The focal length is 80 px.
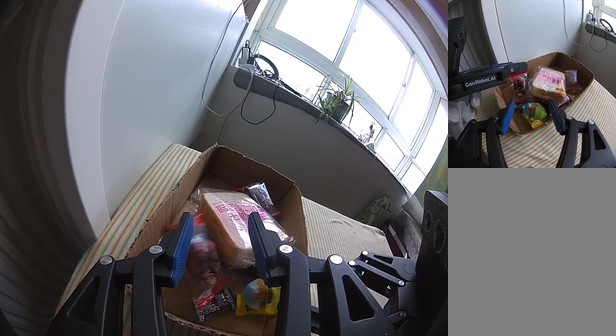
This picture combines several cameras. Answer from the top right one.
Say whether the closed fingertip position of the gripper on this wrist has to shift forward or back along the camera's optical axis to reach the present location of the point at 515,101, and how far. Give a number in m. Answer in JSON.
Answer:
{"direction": "forward", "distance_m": 0.066}

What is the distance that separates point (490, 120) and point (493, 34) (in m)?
0.219

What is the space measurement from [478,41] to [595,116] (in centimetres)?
50.8

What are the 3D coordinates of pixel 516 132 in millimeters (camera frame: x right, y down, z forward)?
(-26, 83, 115)

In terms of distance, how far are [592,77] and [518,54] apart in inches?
10.67

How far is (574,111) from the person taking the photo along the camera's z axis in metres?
0.188

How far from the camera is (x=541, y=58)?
258 millimetres

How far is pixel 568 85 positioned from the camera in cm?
21.8

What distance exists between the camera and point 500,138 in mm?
151

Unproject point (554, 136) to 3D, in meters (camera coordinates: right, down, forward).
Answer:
(0.053, 0.124, 0.151)

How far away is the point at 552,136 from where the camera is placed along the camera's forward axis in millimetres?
152

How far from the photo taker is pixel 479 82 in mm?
65

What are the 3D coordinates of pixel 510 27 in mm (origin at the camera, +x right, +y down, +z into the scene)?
(-69, -179, 198)

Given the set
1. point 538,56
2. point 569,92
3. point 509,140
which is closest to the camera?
point 509,140

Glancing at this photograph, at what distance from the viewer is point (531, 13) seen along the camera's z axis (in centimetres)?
20.0

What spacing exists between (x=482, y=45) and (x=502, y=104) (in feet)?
0.910

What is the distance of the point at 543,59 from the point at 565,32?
0.290m

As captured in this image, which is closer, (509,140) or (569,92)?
(509,140)

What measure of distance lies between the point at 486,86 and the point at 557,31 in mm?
417

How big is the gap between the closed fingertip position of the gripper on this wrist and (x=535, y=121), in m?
0.060

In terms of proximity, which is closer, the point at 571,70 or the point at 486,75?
the point at 486,75

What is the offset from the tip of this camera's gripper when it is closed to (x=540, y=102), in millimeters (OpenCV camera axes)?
(23, 14, 73)

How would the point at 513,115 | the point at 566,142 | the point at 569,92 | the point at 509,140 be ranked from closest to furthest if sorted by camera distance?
the point at 566,142
the point at 509,140
the point at 513,115
the point at 569,92

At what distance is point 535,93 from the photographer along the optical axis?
0.590ft

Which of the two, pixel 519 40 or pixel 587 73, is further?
pixel 519 40

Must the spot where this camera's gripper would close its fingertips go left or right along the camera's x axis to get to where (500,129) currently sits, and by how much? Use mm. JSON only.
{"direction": "left", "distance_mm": 28}

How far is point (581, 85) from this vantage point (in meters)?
0.237
